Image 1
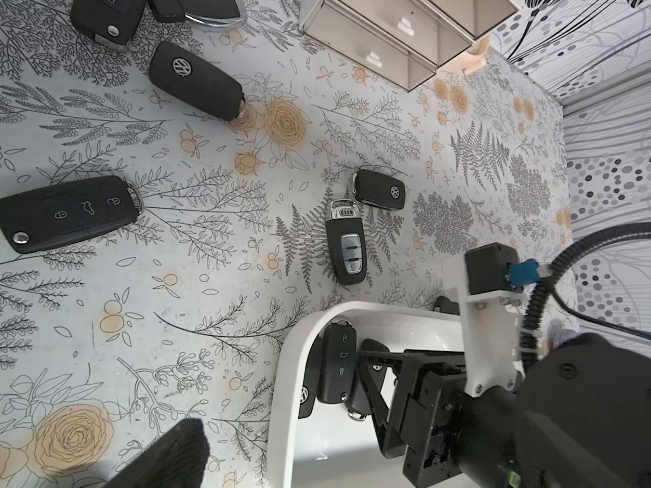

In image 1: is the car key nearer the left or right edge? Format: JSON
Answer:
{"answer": "left"}
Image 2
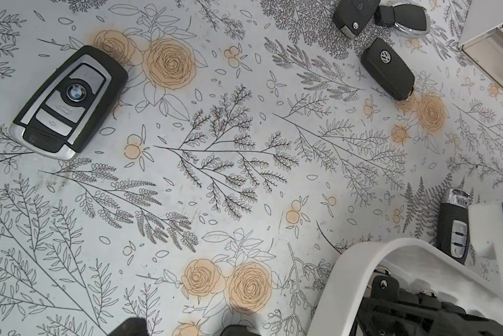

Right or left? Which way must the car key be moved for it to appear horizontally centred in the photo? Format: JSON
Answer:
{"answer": "left"}
